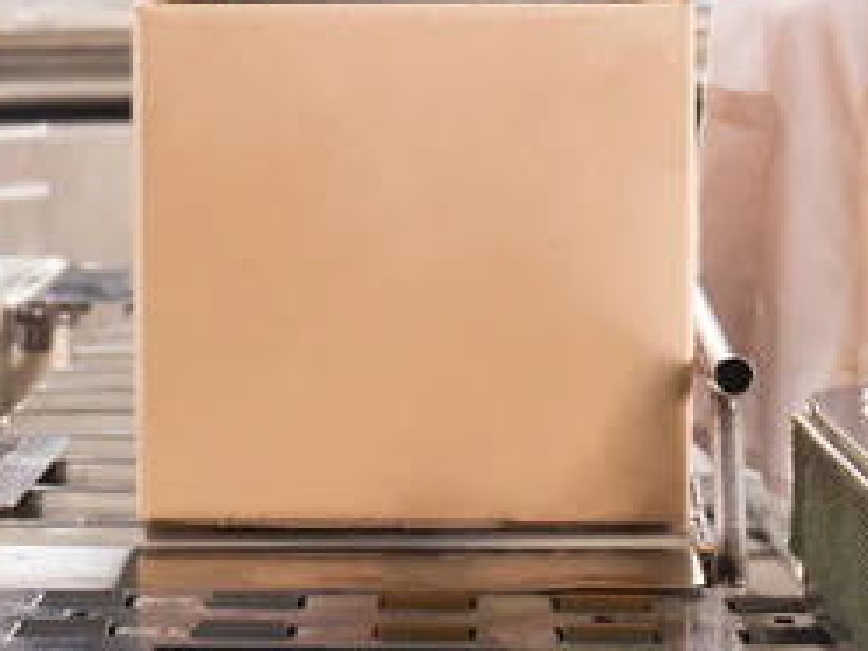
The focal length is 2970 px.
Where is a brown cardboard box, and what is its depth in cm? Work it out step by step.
Position in the image: (411, 250)
Edge pixels: (138, 383), (691, 124)
Apparent size = √((691 - 138)² + (383 - 124)²) = 611 px
Real size ≈ 38.2 cm
Depth = focal length · real size / apparent size = 2970 · 38.2 / 611 = 185.7 cm
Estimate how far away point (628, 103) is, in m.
1.844
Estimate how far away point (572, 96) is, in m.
1.845
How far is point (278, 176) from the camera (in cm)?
186.9
